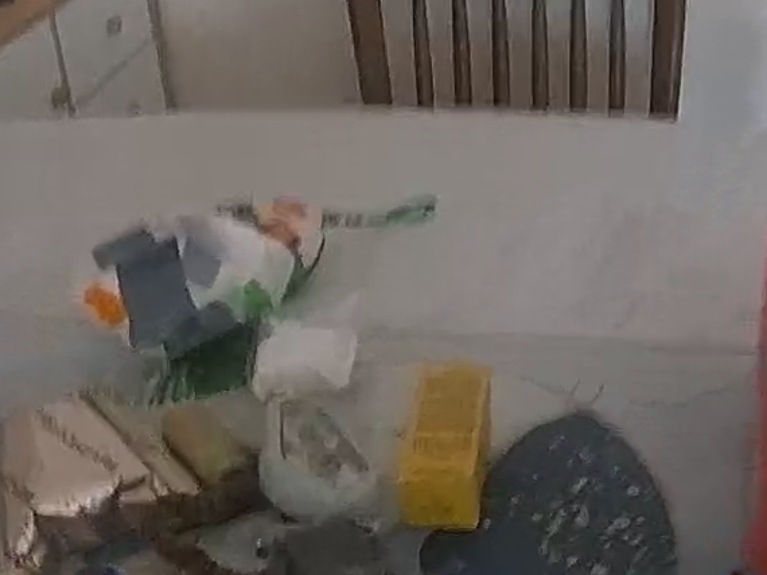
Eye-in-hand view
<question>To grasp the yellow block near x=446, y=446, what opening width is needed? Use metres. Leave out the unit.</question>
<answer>0.038</answer>
